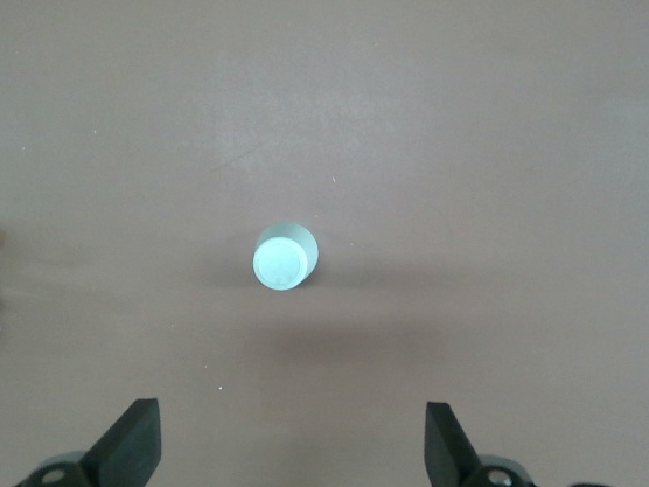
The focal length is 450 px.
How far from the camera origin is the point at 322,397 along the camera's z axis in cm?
57.3

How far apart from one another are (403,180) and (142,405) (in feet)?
1.445

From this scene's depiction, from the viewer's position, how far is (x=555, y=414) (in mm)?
575

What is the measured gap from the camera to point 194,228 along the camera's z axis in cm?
54.6

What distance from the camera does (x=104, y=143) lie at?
0.533 m

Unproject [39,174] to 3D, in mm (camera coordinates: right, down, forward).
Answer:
(-341, -82, 538)

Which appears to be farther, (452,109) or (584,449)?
(584,449)

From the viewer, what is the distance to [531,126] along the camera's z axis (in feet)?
1.731

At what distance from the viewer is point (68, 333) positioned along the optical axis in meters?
0.563

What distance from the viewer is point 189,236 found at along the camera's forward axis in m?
0.547

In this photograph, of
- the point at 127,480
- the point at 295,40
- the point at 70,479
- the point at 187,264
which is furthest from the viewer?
the point at 187,264

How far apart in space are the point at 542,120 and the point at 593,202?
0.386 ft

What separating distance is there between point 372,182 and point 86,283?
0.371 m

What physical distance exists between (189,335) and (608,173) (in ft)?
1.793

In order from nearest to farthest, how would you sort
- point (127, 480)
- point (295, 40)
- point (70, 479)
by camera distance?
point (70, 479) < point (127, 480) < point (295, 40)

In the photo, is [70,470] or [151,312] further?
[151,312]

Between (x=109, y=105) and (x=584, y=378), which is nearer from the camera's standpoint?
(x=109, y=105)

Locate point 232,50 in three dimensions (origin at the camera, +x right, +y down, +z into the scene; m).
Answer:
(-0.105, -0.221, 0.518)

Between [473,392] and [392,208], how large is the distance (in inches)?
10.18

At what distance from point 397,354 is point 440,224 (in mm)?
170

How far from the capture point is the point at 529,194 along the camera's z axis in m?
0.538

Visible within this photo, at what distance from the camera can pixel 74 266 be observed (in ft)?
1.812

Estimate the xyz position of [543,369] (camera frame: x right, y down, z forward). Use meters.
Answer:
(0.278, 0.160, 0.567)
